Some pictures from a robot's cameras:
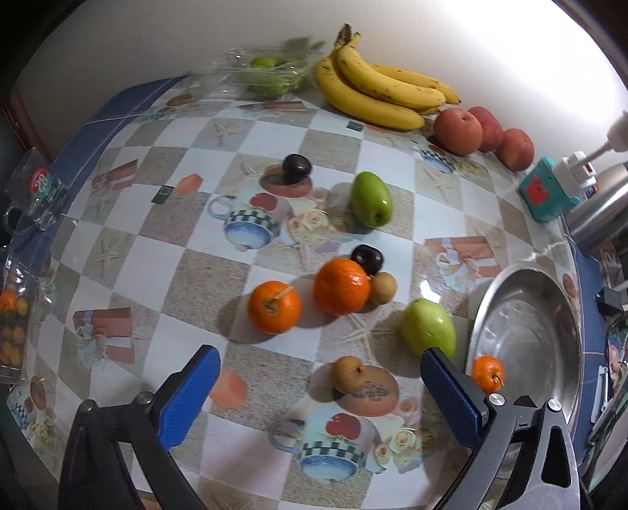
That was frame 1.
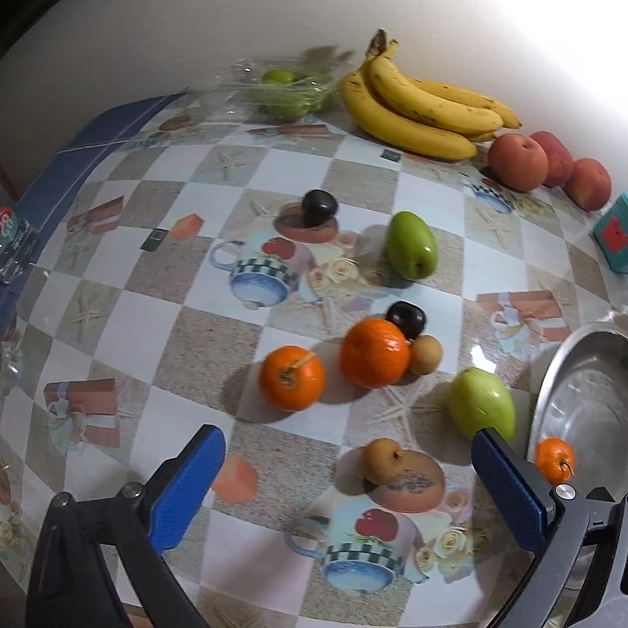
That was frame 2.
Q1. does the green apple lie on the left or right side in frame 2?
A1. right

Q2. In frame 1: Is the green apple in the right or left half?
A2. right

